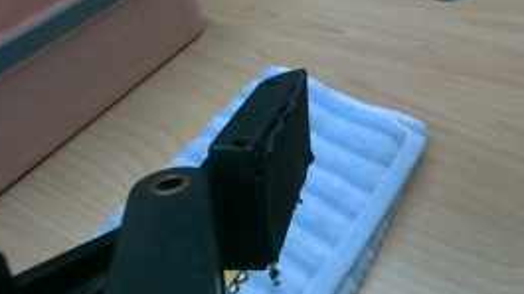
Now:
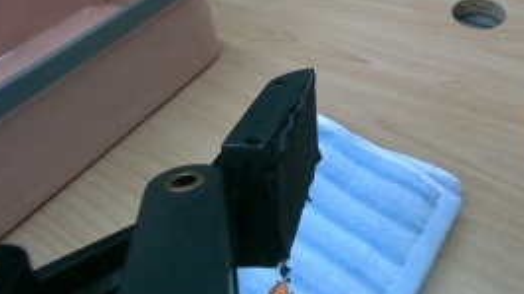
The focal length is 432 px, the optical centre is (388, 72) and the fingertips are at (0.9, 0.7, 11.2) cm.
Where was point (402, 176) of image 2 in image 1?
[372, 120]
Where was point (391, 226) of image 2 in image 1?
[362, 163]
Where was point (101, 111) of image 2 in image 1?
[94, 75]
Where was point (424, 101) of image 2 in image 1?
[394, 63]
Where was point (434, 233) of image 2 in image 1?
[400, 167]
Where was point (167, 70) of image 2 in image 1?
[154, 41]
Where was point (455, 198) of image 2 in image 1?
[420, 137]
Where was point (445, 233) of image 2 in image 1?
[411, 168]
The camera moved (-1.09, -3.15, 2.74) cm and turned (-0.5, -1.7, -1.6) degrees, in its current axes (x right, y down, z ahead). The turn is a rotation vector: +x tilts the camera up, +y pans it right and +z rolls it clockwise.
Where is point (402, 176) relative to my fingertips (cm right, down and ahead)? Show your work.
Same point in image 1: (372, 120)
Lens distortion: small
Corrected for the turn = (372, 120) rotated by (0.5, 1.7, 1.6) degrees = (384, 116)
Parallax in y = 116 - 176 = -60 px
Pixels from centre = 116 - 72 = 44 px
Depth = (focal length * move down - pixels from centre * move ahead) / parallax = (432 * (-3.15) - 44 * 2.74) / (-60) = (-1360.8 - 120.56) / (-60) = -1481.36 / (-60) = 24.7 cm
Right of the camera = (x - centre x) * depth / focal length = (402 - 388) * 24.7 / 432 = 0.8 cm
Down from the camera = (y - centre y) * depth / focal length = (176 - 72) * 24.7 / 432 = 5.9 cm
From the fingertips = (right, down, depth) - fingertips = (0.8, 5.9, 24.7) - (0.9, 0.7, 11.2) = (-0.1, 5.2, 13.5) cm
Would closing now pinch that exact spot? no
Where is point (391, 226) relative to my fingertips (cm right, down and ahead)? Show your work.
Same point in image 1: (362, 163)
Lens distortion: small
Corrected for the turn = (362, 163) rotated by (0.5, 1.7, 1.6) degrees = (372, 158)
Parallax in y = 158 - 226 = -68 px
Pixels from centre = 158 - 72 = 86 px
Depth = (focal length * move down - pixels from centre * move ahead) / parallax = (432 * (-3.15) - 86 * 2.74) / (-68) = (-1360.8 - 235.64) / (-68) = -1596.44 / (-68) = 23.5 cm
Right of the camera = (x - centre x) * depth / focal length = (391 - 388) * 23.5 / 432 = 0.2 cm
Down from the camera = (y - centre y) * depth / focal length = (226 - 72) * 23.5 / 432 = 8.4 cm
From the fingertips = (right, down, depth) - fingertips = (0.2, 8.4, 23.5) - (0.9, 0.7, 11.2) = (-0.7, 7.7, 12.3) cm
Would closing now pinch that exact spot? no
